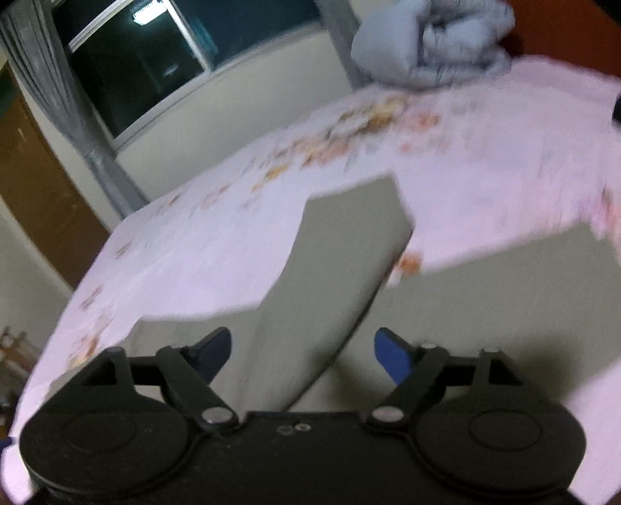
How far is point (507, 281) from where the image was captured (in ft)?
0.656

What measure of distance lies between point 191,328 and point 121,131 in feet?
6.008

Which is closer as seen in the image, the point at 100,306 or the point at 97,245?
the point at 100,306

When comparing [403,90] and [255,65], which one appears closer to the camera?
[403,90]

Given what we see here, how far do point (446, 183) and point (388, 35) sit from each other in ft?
2.036

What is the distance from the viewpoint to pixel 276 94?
1.487 meters

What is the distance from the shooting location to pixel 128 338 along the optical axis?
1.295 feet

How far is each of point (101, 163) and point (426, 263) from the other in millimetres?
1875

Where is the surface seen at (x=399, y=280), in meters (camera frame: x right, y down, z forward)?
(0.088, 0.014, 0.262)

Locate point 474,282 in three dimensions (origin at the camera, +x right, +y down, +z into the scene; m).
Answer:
(0.144, 0.015, 0.218)

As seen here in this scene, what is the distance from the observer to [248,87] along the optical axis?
1444mm

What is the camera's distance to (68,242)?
171.1 cm

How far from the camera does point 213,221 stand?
2.028ft

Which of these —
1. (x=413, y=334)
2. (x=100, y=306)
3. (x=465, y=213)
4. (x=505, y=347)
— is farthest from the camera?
(x=100, y=306)

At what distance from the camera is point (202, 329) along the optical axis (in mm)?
337

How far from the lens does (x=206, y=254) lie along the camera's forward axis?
50.7 cm

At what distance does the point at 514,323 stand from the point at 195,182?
121.4cm

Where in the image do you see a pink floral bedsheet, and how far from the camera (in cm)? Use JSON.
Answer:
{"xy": [217, 233], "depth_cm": 55.1}
